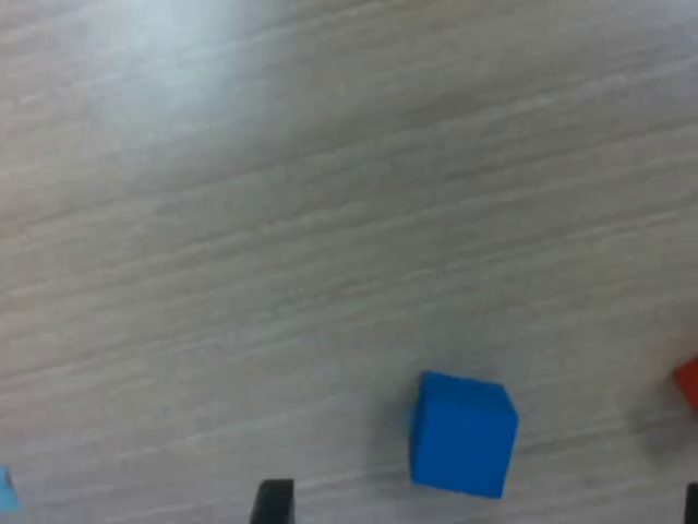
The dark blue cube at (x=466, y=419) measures 2.9 cm across.
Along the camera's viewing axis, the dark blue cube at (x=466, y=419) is 18.4 cm out.
